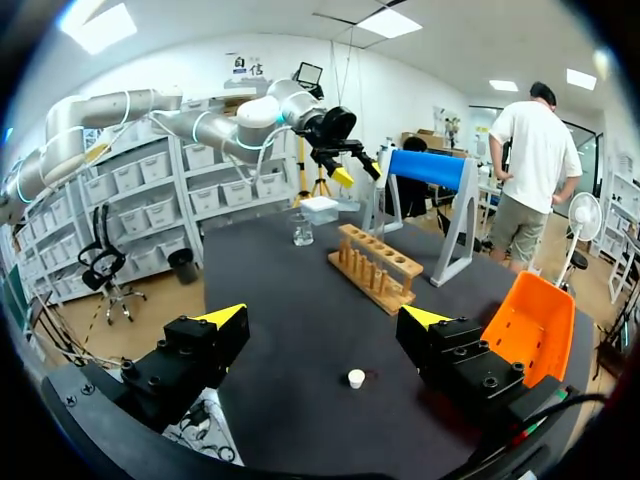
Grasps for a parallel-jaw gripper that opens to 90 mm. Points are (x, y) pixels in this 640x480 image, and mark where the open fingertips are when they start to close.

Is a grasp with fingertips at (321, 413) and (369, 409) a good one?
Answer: No

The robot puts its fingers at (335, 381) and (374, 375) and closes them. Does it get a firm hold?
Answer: Yes

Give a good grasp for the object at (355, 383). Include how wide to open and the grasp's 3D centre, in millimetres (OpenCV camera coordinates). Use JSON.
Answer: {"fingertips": [[341, 380], [370, 382]], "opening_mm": 42, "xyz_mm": [44, 206, 238]}

